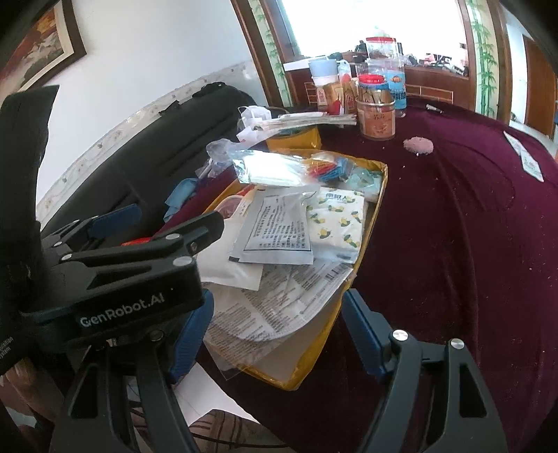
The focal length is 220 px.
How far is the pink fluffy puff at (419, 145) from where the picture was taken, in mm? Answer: The camera is 297 millimeters from the pink fluffy puff at (419, 145).
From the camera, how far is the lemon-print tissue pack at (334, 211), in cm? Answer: 18.0 centimeters from the camera.
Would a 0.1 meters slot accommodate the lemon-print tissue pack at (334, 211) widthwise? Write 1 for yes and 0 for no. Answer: 1
